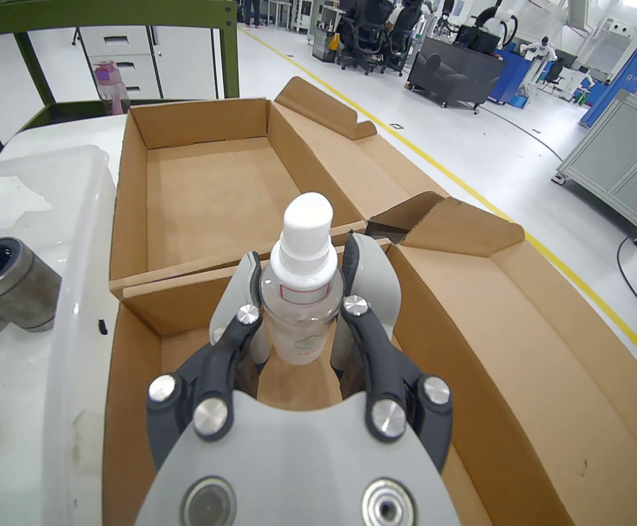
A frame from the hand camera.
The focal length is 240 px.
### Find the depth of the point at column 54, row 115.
0.799m

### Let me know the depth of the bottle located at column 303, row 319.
0.102m

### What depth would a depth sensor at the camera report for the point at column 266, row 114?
0.412m

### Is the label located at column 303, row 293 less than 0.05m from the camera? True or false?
false

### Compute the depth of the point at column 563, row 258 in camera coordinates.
1.345m

